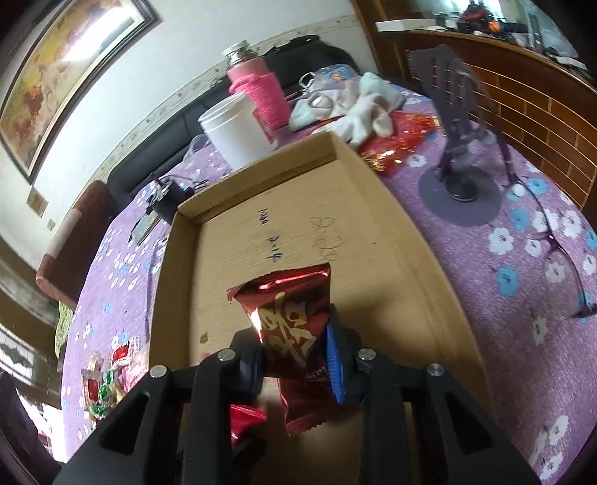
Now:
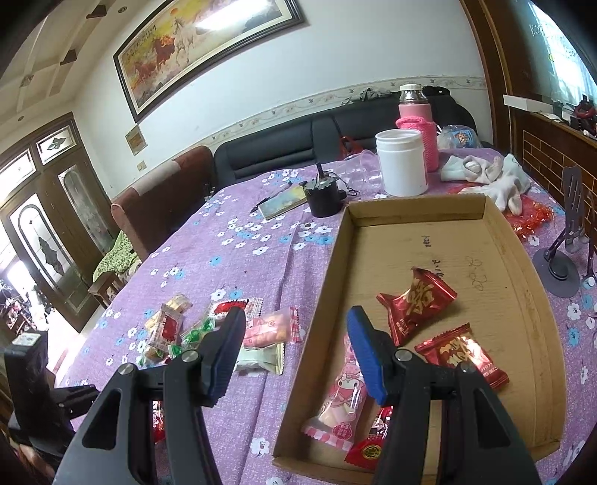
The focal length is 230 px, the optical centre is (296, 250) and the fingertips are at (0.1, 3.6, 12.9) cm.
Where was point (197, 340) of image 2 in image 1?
[106, 394]
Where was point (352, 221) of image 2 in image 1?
[190, 222]
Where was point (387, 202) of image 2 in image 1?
[215, 187]
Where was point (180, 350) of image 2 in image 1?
[99, 409]
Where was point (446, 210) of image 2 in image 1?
[285, 167]
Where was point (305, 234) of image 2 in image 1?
[162, 252]
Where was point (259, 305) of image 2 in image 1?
[138, 344]
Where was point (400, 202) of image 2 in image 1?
[228, 181]
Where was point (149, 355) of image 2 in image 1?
[91, 418]
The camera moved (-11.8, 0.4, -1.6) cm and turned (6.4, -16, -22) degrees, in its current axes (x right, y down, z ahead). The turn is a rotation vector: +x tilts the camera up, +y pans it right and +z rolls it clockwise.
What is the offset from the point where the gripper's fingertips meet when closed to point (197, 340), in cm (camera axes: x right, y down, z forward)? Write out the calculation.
Same point in image 1: (106, 394)
Lens distortion: too large to triangulate
Depth by eye: about 22.8 cm
Right of the camera: about -11.2 cm
Down from the camera: about 10.1 cm
Offset = (right, down, depth) - fingertips = (-11.2, 10.1, 22.8) - (0.1, 3.6, 12.9) = (-11.3, 6.5, 9.9) cm
Would the fingertips close on that exact spot? no
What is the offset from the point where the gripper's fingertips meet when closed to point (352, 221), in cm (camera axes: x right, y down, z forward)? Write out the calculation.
Same point in image 1: (190, 222)
Lens distortion: too large to triangulate
Depth by eye: about 31.6 cm
Right of the camera: about 7.8 cm
Down from the camera: about -4.2 cm
Offset = (right, down, depth) - fingertips = (7.8, -4.2, 31.6) - (0.1, 3.6, 12.9) = (7.7, -7.8, 18.7) cm
Would the fingertips close on that exact spot? no
